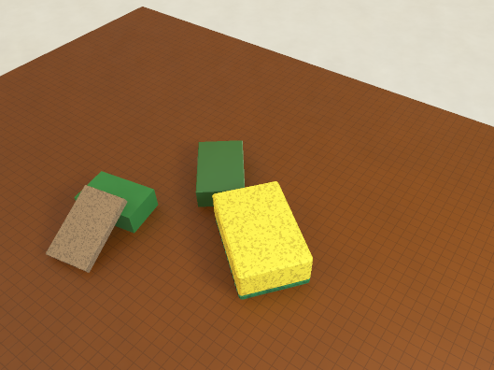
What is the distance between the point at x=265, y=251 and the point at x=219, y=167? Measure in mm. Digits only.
146

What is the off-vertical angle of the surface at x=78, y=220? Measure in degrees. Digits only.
68

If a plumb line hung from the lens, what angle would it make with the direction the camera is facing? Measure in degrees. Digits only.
46

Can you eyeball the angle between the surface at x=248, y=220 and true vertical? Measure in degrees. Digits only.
90

